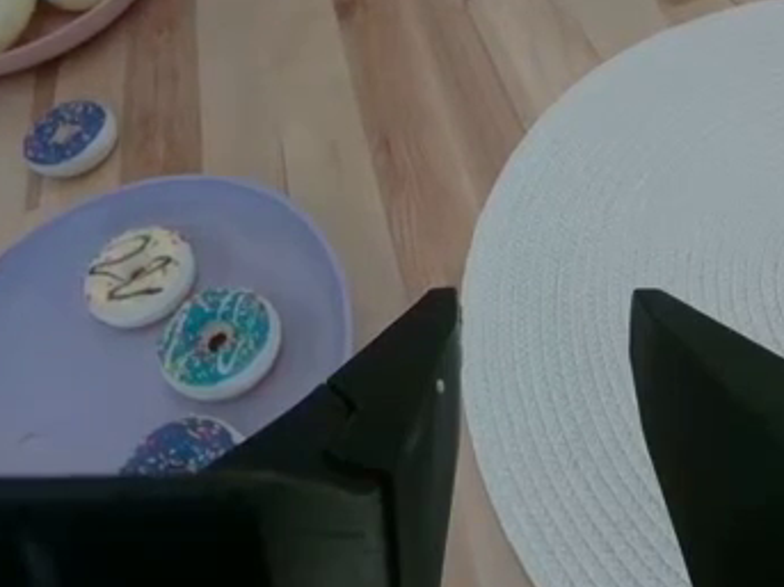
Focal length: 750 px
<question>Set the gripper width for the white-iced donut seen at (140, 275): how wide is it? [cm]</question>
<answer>4.7 centimetres</answer>
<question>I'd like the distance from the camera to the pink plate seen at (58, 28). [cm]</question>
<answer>48.5 centimetres</answer>
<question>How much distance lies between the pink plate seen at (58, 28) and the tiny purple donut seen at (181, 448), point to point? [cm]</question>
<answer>33.6 centimetres</answer>
